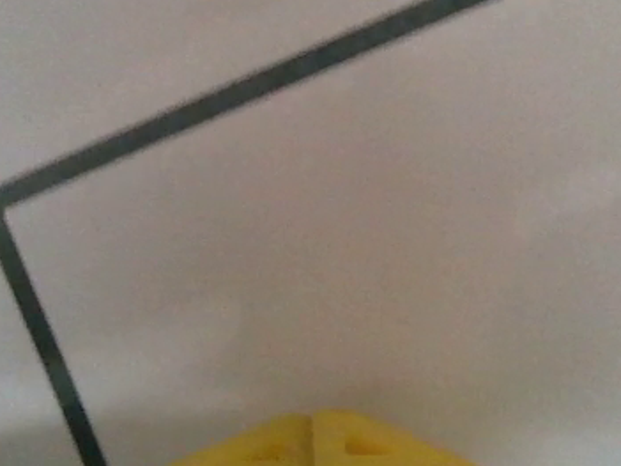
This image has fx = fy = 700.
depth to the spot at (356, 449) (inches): 3
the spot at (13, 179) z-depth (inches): 4
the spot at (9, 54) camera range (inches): 4
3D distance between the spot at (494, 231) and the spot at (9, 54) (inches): 3
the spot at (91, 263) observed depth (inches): 4
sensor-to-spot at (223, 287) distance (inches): 4
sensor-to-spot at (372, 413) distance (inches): 4
